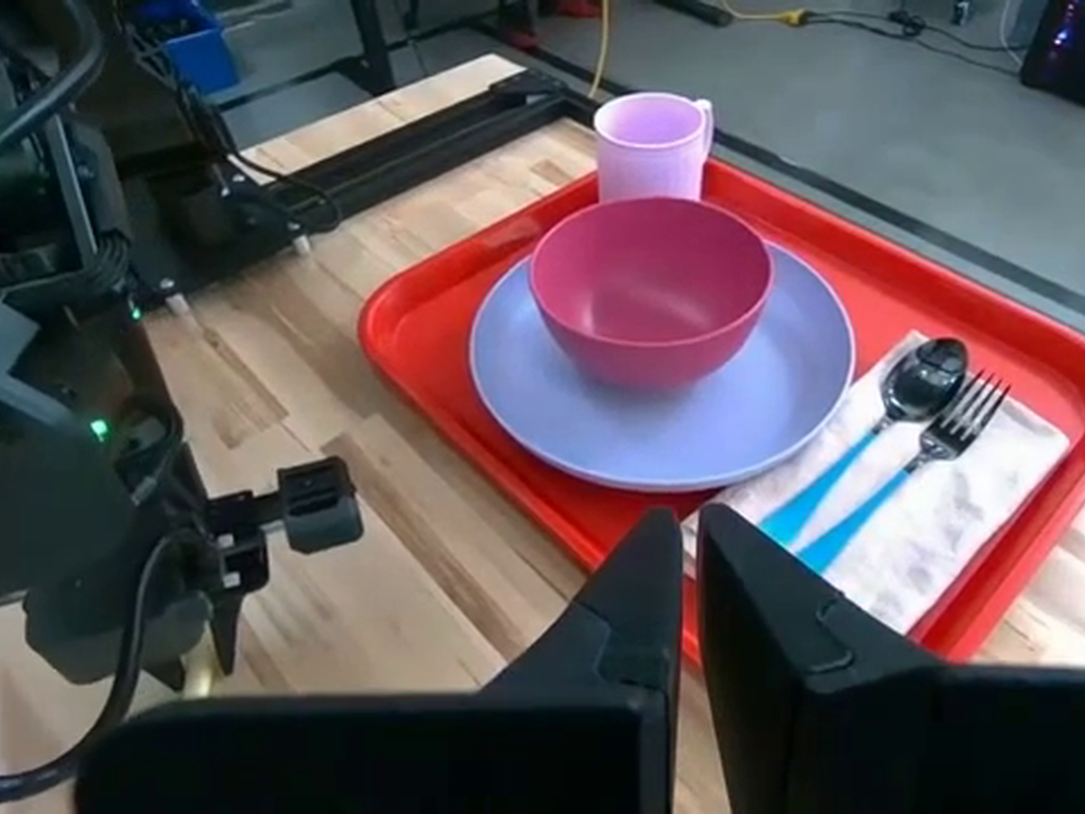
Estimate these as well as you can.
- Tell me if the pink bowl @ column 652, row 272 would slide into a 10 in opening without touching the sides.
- yep
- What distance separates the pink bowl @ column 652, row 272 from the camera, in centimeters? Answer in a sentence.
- The pink bowl @ column 652, row 272 appears at a camera distance of 50.7 cm.
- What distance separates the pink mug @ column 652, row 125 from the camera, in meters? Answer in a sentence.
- The depth of the pink mug @ column 652, row 125 is 0.579 m.
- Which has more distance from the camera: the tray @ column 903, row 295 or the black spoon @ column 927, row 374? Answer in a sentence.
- Between the black spoon @ column 927, row 374 and the tray @ column 903, row 295, the greater distance from the camera belongs to the tray.
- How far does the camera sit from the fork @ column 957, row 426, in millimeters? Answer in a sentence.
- The z-distance from the camera to the fork @ column 957, row 426 is 454 mm.
